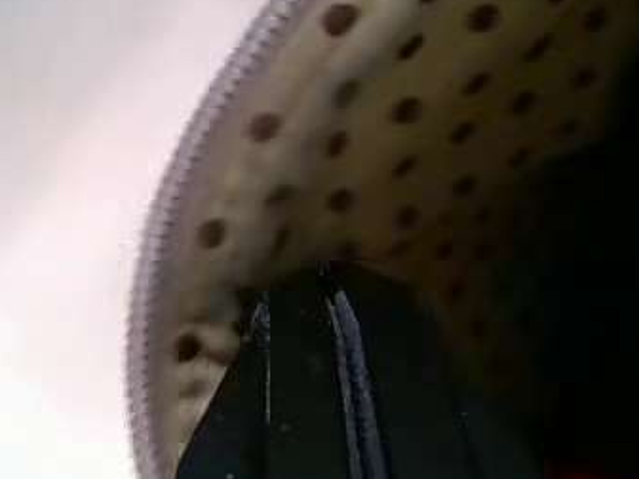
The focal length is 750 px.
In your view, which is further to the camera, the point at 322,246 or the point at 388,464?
the point at 322,246

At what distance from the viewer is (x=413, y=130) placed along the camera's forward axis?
0.088 metres

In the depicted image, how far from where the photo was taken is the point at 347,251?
93 mm

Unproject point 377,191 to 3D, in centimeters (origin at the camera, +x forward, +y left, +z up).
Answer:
(9.1, -0.7, 0.6)

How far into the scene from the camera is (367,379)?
0.069m

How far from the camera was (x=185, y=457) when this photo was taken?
0.063 m

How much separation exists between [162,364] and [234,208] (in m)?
0.020

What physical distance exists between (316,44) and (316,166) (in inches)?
0.56

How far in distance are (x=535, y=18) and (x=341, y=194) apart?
0.031 metres

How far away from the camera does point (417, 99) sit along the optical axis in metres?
0.086

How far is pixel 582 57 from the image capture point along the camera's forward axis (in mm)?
100

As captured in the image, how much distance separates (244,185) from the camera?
7.9 cm

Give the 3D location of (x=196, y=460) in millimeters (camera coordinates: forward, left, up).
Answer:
(63, 10, -19)

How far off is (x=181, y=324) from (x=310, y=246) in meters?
0.018

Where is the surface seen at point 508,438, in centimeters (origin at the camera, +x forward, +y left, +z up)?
(6.5, -1.6, -1.7)

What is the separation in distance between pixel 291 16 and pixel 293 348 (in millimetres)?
32

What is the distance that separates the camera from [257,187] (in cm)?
7.9

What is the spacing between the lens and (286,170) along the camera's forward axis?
0.263 feet
